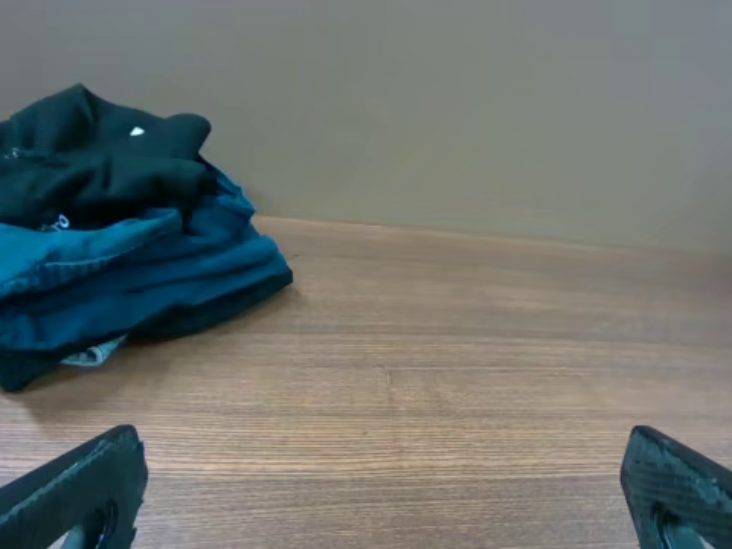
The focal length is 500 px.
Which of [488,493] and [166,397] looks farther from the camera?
[166,397]

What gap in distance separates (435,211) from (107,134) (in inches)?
14.62

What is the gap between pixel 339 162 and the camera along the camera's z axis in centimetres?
58.4

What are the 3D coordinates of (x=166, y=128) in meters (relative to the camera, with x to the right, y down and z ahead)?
(-0.166, -0.122, 0.421)

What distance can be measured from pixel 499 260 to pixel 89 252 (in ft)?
1.430

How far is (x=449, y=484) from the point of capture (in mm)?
300

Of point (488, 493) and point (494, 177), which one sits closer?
point (488, 493)

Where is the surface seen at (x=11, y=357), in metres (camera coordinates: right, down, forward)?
(-0.215, 0.051, 0.308)

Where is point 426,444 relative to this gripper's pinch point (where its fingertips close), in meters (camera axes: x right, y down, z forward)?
(0.037, 0.079, 0.231)

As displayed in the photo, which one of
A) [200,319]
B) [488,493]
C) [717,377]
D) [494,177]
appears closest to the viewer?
[488,493]

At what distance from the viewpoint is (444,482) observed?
0.301m

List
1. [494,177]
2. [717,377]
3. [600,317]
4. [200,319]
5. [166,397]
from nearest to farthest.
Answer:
[166,397] → [200,319] → [717,377] → [600,317] → [494,177]

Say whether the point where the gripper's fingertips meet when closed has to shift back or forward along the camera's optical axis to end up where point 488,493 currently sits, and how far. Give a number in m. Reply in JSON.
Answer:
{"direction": "forward", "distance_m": 0.203}

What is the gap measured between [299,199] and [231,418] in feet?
1.107

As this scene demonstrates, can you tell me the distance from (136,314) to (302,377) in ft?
0.400

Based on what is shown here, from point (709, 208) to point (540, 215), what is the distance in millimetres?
243

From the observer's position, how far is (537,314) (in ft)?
1.608

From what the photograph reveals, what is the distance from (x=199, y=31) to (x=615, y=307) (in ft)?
1.700

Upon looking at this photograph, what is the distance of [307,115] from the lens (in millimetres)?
551

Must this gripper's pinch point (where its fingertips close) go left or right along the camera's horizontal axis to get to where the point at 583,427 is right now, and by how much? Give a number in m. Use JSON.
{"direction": "right", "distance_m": 0.157}

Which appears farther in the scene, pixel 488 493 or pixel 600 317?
pixel 600 317

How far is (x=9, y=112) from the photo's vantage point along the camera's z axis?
53.2cm

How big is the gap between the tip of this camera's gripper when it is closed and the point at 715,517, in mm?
54

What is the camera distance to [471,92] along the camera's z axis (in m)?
0.547

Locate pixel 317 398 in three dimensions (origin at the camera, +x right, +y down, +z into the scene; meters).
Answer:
(-0.034, 0.088, 0.351)

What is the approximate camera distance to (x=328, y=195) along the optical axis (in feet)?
1.993

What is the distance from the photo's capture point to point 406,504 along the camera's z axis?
28.5 cm
